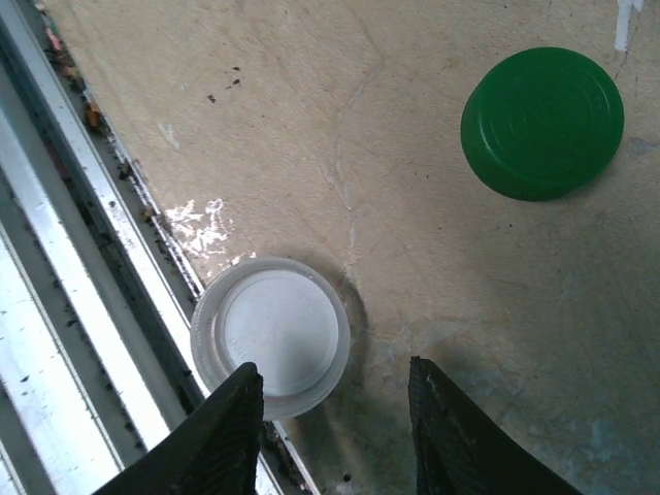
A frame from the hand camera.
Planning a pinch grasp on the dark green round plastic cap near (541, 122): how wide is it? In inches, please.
approx. 1.6 inches
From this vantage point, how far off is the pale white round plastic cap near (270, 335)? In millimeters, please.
approx. 115 millimeters
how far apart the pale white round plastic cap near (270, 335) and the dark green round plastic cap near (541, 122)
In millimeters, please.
approx. 94 millimeters
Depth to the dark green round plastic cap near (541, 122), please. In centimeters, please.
approx. 10.7 centimeters
